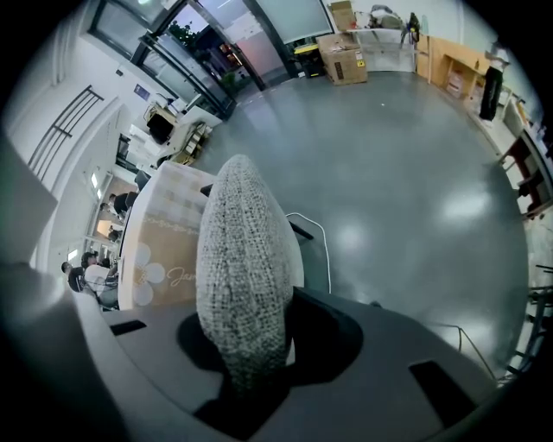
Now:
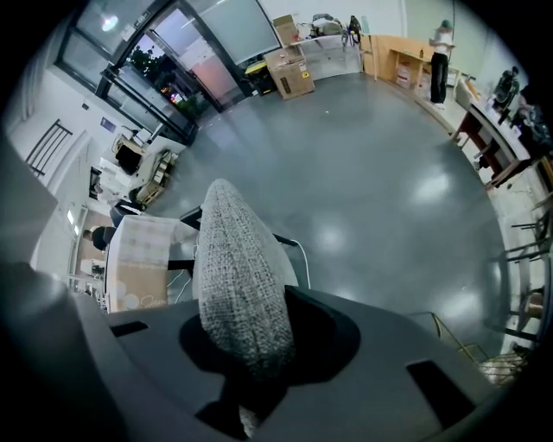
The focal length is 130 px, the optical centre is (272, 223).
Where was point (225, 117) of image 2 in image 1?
[266, 96]
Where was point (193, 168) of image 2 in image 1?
[226, 143]
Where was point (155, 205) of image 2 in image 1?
hidden
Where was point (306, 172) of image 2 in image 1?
[359, 160]
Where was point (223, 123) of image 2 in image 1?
[263, 102]
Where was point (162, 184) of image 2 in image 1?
[193, 155]
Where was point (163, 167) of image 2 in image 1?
[196, 138]
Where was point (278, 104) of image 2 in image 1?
[326, 90]
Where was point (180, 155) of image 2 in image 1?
[214, 129]
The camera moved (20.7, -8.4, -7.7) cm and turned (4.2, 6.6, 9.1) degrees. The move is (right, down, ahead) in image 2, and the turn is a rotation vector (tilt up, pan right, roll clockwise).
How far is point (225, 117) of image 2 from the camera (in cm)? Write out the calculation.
In image 1: (266, 96)
Lens distortion: too large to triangulate
Depth ≈ 206.6 cm
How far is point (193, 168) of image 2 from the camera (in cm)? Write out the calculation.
In image 1: (226, 143)
Lens distortion: too large to triangulate
Depth ≈ 185.4 cm
